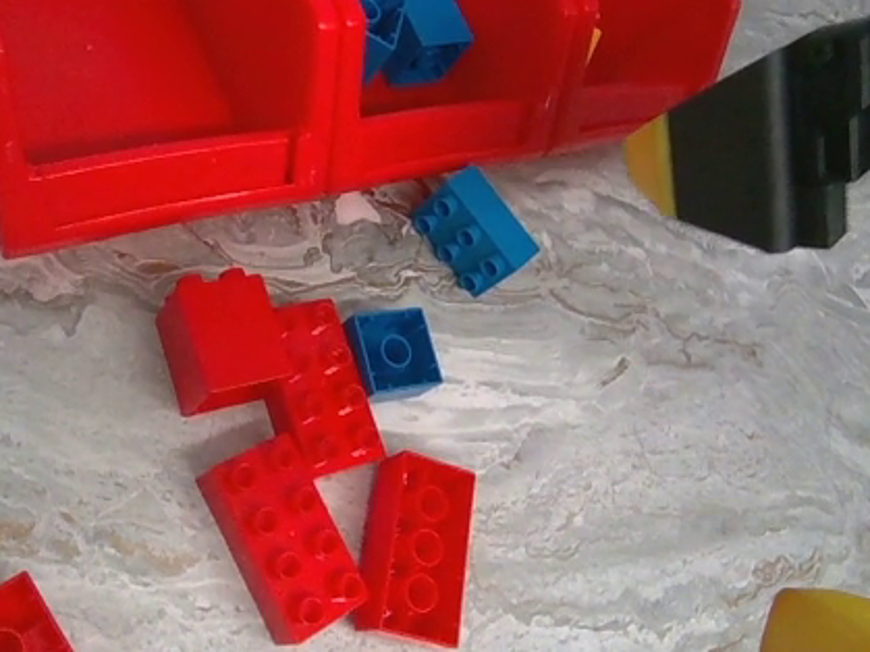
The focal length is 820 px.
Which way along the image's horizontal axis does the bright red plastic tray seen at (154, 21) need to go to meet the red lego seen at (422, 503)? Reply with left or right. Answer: right
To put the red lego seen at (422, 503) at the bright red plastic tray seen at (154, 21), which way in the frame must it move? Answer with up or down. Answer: up
